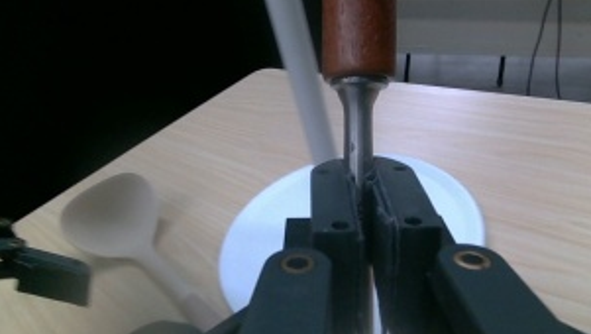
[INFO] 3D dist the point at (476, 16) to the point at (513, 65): 575 mm
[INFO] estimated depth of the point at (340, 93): 106 mm
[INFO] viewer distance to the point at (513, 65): 1830 mm
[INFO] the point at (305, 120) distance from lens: 279 mm
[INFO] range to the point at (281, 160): 473 mm
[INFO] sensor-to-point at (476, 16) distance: 1387 mm
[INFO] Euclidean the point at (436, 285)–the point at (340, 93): 53 mm
